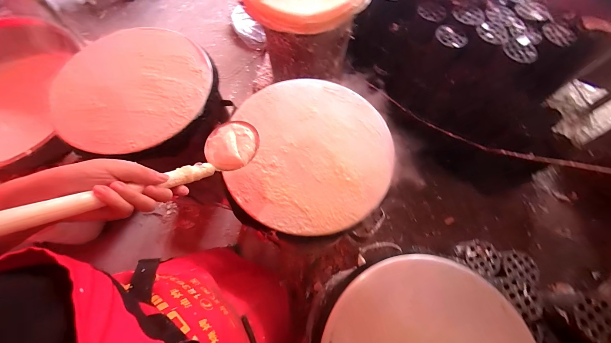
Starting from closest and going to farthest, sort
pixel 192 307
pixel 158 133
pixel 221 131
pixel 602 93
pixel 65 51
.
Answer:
1. pixel 192 307
2. pixel 221 131
3. pixel 158 133
4. pixel 65 51
5. pixel 602 93

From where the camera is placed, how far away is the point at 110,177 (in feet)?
0.918

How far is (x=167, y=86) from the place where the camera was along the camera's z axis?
62.7 centimetres

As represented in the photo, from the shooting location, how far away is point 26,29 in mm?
838

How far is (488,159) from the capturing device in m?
1.332

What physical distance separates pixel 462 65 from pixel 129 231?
1624 millimetres

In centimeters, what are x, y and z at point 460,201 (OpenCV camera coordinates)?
(81.5, 15.6, 136.3)

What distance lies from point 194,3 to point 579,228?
261.9 cm

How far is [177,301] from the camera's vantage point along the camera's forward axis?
36.3 cm

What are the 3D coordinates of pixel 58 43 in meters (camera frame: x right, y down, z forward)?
(-0.816, -0.425, 0.860)

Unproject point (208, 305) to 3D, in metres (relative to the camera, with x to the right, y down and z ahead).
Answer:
(-0.148, 0.204, 0.397)

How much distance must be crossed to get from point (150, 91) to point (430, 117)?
41.54 inches

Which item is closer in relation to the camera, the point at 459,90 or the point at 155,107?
the point at 155,107

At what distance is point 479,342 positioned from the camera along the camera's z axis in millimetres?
433

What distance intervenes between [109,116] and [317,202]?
1.666ft

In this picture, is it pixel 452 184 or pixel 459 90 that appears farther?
pixel 452 184

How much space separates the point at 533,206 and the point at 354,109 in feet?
4.055

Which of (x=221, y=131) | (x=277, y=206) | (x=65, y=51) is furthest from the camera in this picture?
(x=65, y=51)

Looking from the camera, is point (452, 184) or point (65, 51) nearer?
point (65, 51)

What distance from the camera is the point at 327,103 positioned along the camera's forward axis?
0.624 m

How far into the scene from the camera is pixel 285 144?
22.18 inches

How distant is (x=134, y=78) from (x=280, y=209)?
0.484 meters

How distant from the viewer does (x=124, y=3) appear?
5.989ft
